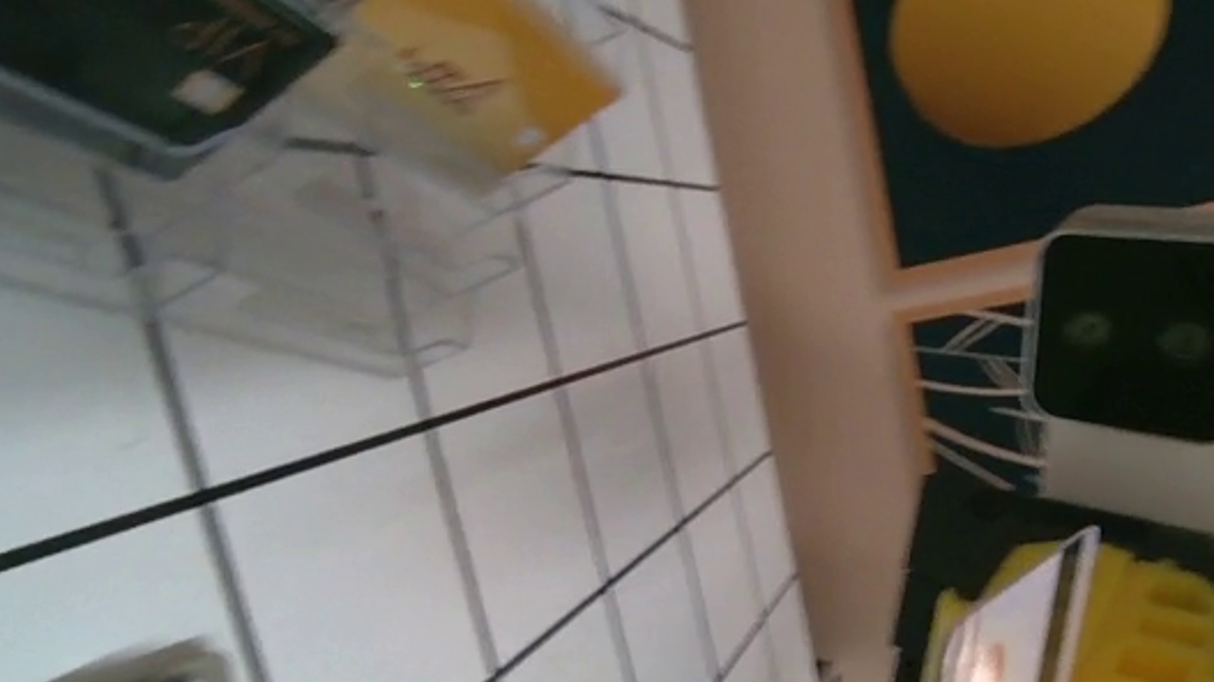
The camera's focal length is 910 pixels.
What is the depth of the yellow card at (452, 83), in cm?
25.7
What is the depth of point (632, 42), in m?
0.560
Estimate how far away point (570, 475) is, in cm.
42.2
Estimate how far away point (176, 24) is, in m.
0.181
